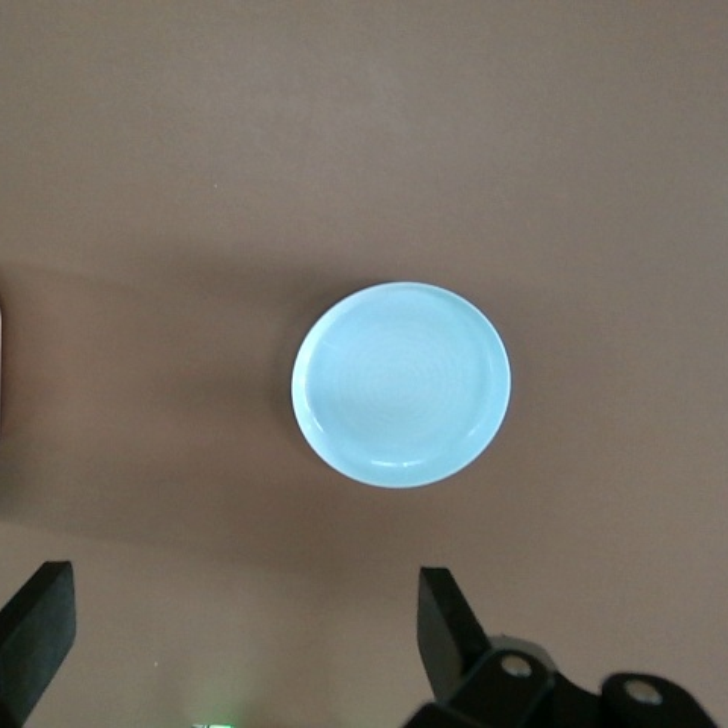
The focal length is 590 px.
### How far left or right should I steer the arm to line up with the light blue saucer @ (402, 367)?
11.2 cm right

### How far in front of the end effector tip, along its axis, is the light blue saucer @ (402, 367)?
35.1 cm

